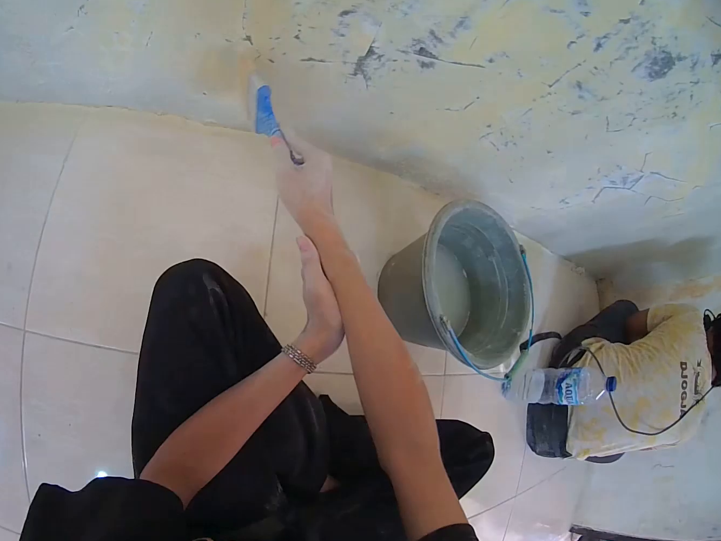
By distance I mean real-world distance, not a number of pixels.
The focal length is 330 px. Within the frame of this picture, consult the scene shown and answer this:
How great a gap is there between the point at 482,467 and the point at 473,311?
1.012 ft

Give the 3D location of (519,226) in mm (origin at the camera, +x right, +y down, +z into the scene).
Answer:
(466, -126, 888)

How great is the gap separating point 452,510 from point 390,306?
412 mm

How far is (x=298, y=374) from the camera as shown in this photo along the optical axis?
33.2cm

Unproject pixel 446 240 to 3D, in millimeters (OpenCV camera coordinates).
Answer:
(179, -62, 675)

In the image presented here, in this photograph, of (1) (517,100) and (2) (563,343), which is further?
(2) (563,343)

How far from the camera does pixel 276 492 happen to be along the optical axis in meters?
0.355

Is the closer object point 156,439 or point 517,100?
point 156,439

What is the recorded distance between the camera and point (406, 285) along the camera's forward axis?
60.3 centimetres

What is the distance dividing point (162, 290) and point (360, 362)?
0.219 m

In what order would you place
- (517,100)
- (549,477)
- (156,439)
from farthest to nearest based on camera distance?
1. (549,477)
2. (517,100)
3. (156,439)

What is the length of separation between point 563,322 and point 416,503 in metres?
0.981

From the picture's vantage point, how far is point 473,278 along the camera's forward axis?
0.665 meters

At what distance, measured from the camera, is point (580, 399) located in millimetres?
576

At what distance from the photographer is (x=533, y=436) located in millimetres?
783

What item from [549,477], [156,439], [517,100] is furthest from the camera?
[549,477]

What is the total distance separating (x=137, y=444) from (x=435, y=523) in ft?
1.112

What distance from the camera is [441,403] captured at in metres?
0.673

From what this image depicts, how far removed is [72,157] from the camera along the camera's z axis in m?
0.382

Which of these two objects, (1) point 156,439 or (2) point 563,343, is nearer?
(1) point 156,439

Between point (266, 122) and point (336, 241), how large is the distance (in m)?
0.178

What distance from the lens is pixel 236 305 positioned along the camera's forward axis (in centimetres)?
32.6

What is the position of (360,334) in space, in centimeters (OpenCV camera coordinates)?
(0.1, 6.0, 30.9)
